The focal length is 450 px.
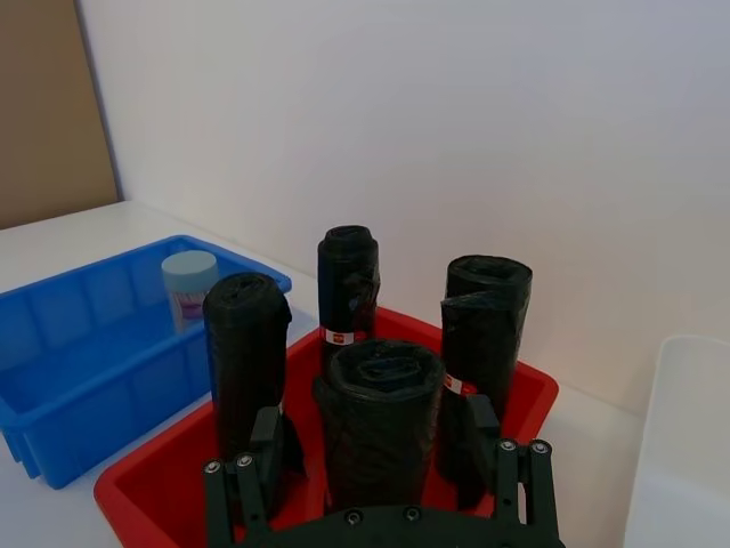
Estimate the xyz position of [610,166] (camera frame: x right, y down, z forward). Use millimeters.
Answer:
(181, -80, 327)

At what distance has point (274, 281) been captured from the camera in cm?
22.8

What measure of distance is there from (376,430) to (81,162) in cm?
77.9

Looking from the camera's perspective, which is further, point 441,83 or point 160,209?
point 160,209

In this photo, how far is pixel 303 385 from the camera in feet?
1.134

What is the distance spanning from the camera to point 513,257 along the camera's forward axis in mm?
400

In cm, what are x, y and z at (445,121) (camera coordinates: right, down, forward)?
(7.2, -13.4, 39.3)

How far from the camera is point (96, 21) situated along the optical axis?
657 millimetres

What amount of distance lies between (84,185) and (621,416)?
0.828m

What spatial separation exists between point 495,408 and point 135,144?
2.282 feet

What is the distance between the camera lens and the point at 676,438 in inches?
12.08

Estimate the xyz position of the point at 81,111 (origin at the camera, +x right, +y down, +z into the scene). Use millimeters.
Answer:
(-450, -261, 712)

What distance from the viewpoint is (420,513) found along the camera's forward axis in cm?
11.1

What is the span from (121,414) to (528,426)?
0.912 ft

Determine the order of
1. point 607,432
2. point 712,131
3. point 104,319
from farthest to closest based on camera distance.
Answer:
point 104,319 > point 607,432 > point 712,131

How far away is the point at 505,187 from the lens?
14.99 inches

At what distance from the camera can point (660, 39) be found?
0.284 metres

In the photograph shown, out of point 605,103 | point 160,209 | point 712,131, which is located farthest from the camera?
point 160,209

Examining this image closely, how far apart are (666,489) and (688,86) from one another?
0.271 meters

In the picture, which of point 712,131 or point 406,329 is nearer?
point 712,131

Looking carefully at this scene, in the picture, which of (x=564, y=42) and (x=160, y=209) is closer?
(x=564, y=42)

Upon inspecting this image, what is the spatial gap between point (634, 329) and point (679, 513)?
0.429ft

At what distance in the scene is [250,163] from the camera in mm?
571
